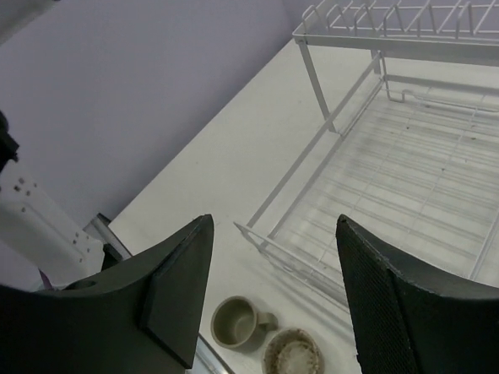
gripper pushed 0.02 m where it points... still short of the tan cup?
Yes

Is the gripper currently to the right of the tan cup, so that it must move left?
Yes

